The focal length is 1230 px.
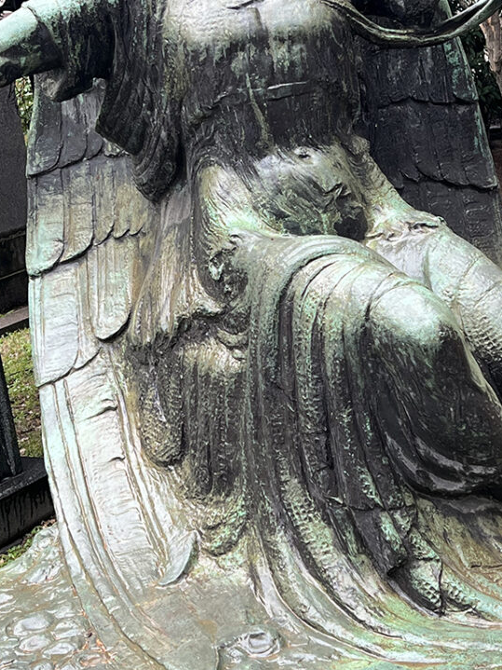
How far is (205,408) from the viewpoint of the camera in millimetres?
3174

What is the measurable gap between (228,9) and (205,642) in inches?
60.1

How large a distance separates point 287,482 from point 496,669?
0.64 meters

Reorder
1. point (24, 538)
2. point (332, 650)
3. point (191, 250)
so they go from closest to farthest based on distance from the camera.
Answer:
point (332, 650)
point (191, 250)
point (24, 538)

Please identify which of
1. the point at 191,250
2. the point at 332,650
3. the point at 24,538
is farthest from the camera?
the point at 24,538

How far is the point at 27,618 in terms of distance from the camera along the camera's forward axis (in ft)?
10.3

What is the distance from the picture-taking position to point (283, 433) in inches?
116

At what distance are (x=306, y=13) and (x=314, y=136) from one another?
316mm

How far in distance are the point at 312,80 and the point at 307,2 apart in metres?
0.20

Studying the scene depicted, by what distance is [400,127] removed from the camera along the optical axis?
3611 millimetres

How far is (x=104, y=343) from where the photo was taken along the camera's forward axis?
3.51 metres

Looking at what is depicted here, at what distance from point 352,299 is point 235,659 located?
2.76 ft

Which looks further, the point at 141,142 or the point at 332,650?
the point at 141,142

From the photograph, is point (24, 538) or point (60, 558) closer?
point (60, 558)

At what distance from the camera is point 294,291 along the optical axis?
9.39 feet

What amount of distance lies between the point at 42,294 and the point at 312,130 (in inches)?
37.3

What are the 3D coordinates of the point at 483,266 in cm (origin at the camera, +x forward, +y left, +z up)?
(307, -59, 17)

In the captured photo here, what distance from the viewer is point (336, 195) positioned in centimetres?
315

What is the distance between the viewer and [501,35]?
7716 mm

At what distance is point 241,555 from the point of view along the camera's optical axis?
10.1 feet

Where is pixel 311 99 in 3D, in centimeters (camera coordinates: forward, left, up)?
(311, -15, 60)

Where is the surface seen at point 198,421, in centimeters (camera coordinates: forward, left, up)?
(321, 13, -22)

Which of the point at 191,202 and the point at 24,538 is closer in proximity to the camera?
the point at 191,202
